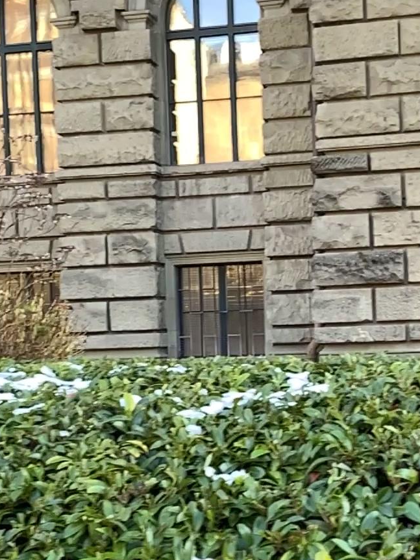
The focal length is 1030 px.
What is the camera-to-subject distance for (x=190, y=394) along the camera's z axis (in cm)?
304

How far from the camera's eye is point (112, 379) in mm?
3261

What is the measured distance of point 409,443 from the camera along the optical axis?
8.29 ft

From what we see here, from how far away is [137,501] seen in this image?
248 cm

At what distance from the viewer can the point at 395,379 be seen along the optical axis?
3133 millimetres

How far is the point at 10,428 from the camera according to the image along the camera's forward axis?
282 centimetres
